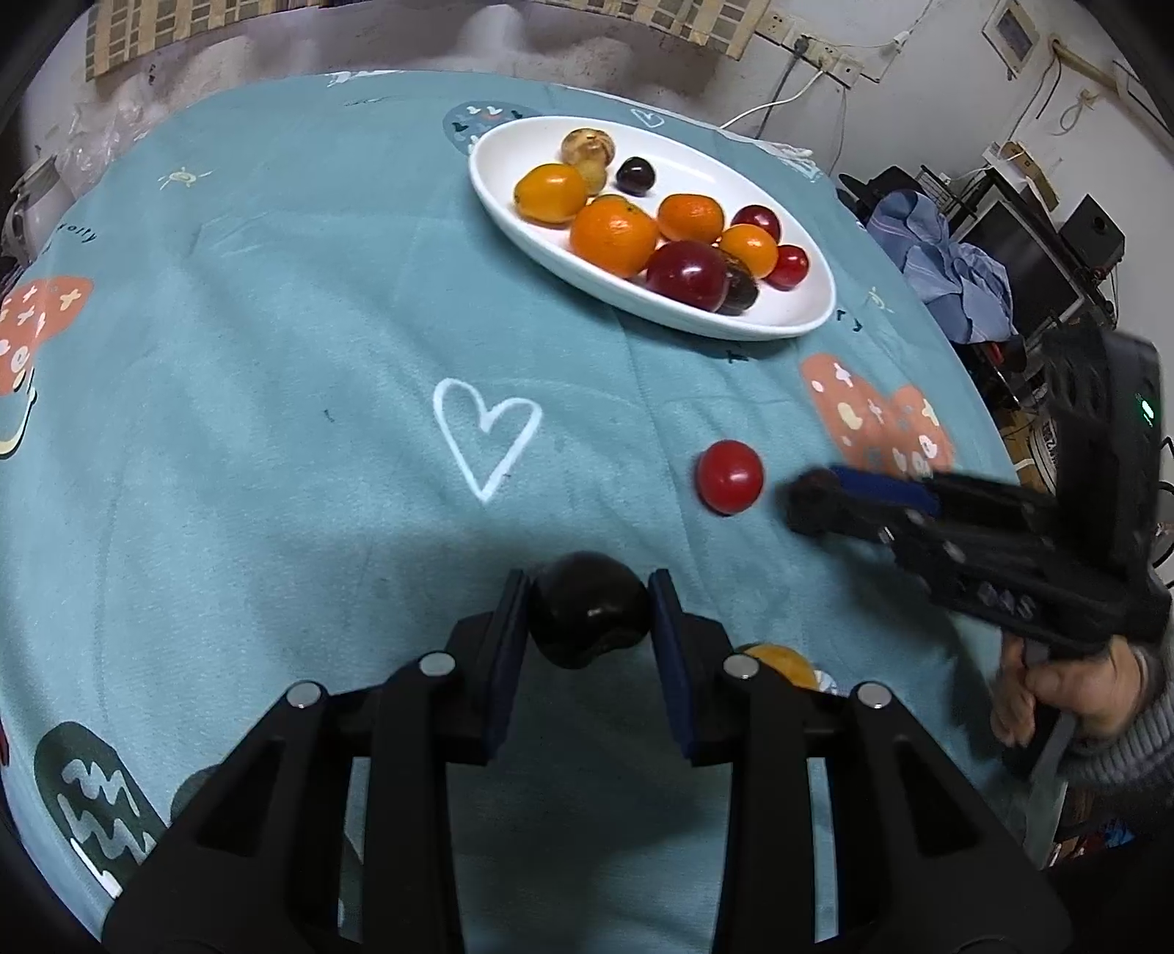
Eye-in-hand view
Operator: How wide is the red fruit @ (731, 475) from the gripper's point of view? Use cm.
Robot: approx. 3 centimetres
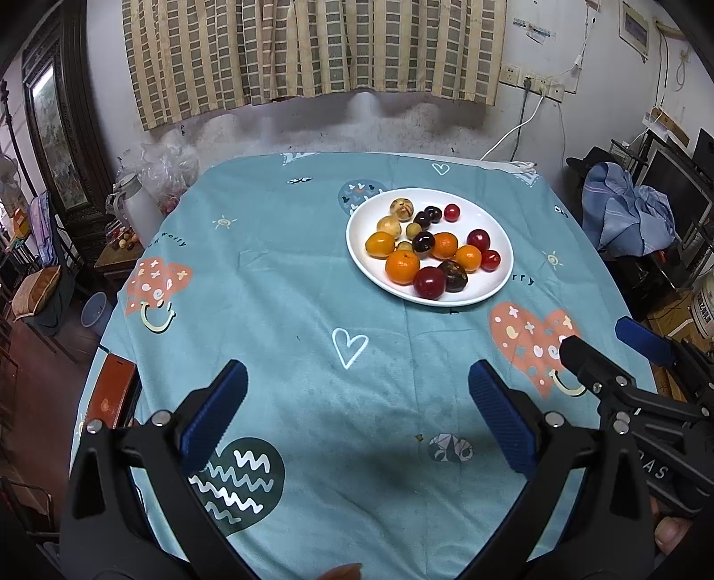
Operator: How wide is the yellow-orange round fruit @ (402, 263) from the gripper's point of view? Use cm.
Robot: approx. 4 centimetres
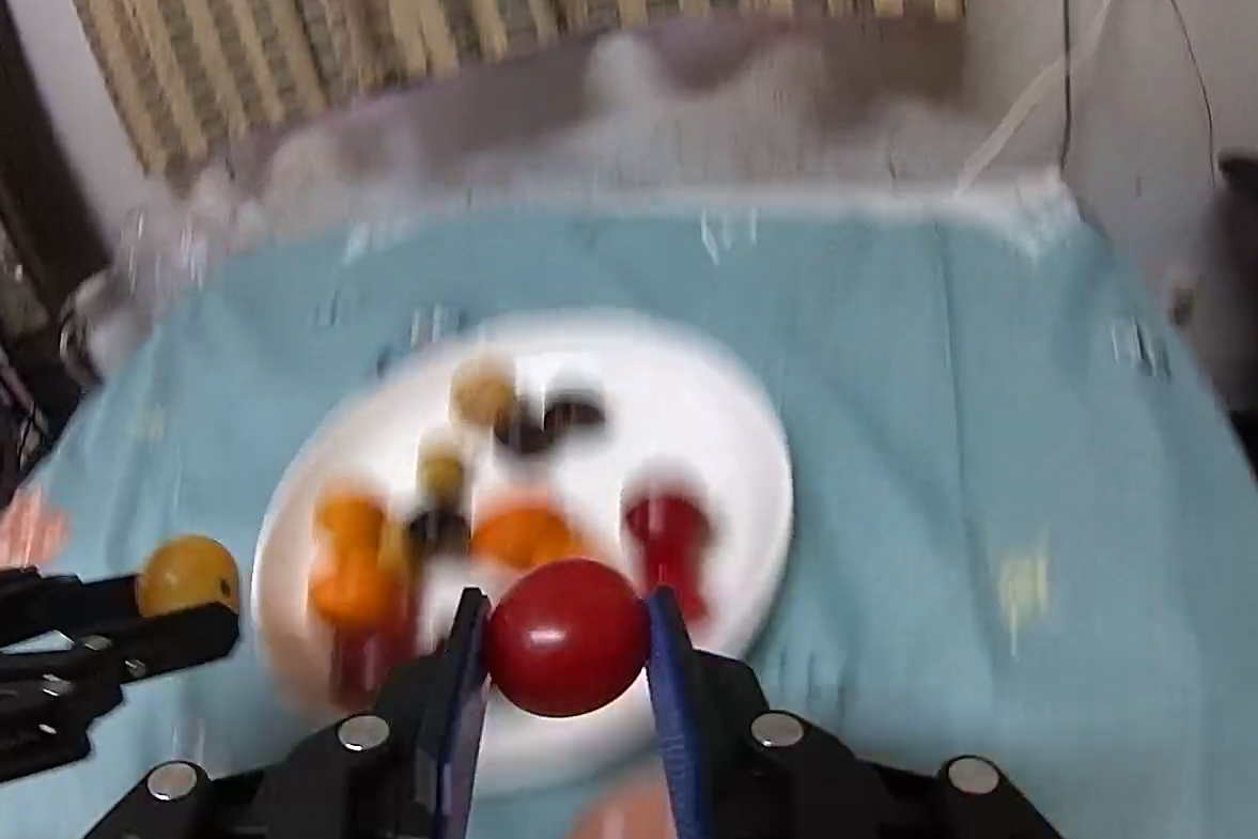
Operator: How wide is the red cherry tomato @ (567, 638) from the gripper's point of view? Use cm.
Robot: approx. 3 centimetres
